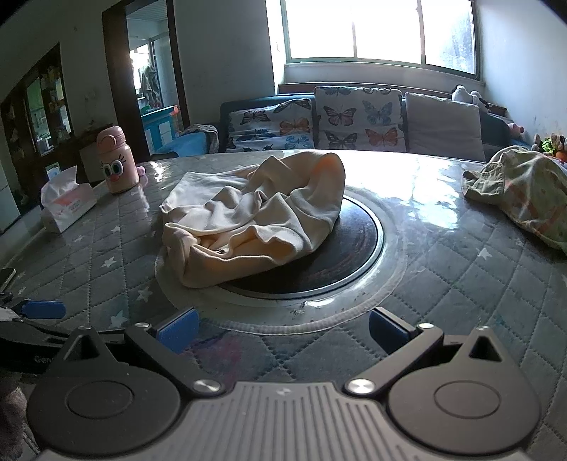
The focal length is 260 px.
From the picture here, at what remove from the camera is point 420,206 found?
36.0 centimetres

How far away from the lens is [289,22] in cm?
195.3

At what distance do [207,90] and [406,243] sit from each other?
2.153 meters

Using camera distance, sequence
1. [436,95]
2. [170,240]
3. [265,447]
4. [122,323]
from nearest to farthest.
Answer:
1. [265,447]
2. [122,323]
3. [170,240]
4. [436,95]

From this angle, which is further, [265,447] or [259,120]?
[259,120]

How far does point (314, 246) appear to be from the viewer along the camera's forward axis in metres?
0.294

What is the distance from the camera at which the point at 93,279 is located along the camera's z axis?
279 mm

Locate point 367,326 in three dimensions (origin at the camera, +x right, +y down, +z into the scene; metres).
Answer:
(0.071, 0.070, 0.208)

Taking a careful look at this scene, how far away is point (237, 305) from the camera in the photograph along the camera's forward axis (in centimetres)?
24.1

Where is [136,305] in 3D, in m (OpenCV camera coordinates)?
(-0.156, 0.064, 0.242)

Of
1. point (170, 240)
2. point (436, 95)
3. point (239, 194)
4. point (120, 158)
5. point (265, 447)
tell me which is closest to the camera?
point (265, 447)

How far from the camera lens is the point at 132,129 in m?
2.255

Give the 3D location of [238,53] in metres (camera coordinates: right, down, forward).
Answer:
(-0.359, -1.499, 1.636)

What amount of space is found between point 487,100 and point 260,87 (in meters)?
2.231

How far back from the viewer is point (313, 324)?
0.217 meters

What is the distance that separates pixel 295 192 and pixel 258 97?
184.7 centimetres

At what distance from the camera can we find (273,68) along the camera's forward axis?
5.588 feet

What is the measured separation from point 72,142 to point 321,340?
3.290 m

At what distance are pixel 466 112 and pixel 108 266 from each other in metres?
2.107

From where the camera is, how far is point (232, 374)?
18.2 centimetres

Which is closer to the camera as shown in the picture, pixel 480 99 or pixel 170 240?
pixel 170 240

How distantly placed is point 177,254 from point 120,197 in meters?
0.364
